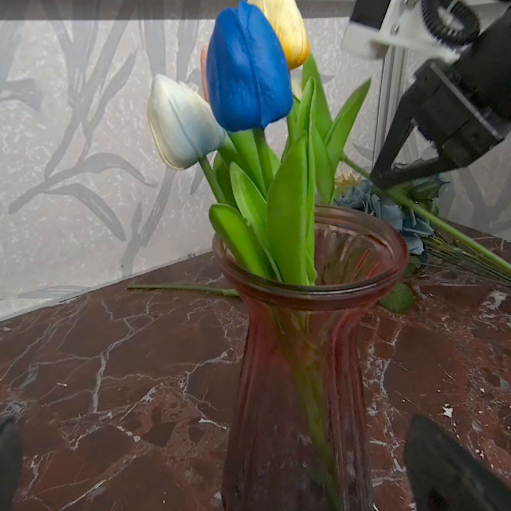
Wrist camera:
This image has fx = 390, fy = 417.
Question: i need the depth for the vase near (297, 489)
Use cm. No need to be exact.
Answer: 22

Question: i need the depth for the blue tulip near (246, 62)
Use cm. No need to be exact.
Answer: 13

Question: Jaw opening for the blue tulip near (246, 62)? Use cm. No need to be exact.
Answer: 3

